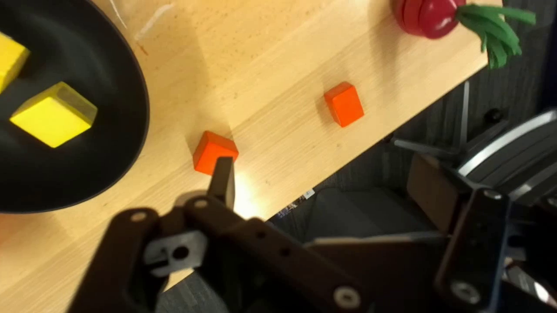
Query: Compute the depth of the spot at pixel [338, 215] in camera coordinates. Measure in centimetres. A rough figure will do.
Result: 116 cm.
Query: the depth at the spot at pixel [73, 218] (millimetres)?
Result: 331 mm.
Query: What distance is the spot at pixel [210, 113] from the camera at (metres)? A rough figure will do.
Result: 0.32 m.
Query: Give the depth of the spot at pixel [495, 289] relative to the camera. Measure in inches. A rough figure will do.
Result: 3 in.
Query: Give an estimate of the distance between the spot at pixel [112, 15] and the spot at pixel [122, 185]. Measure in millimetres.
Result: 162 mm.
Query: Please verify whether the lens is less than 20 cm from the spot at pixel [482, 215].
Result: Yes.
